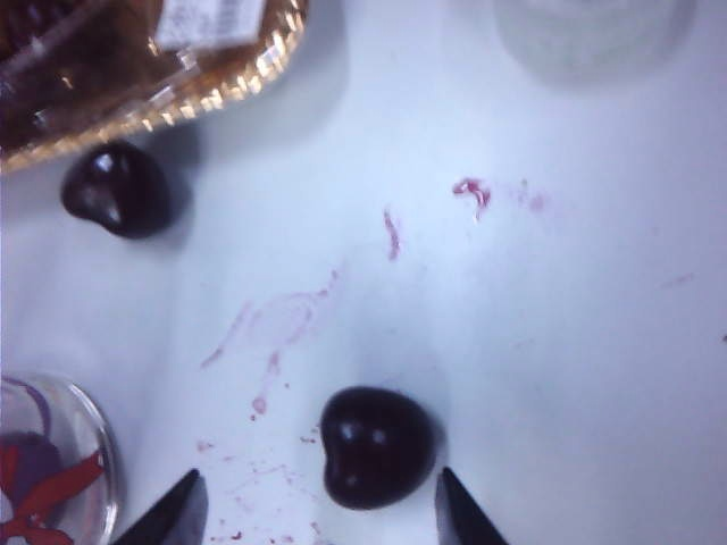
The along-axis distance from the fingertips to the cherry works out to 17 mm.
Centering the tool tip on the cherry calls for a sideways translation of 10 mm right.
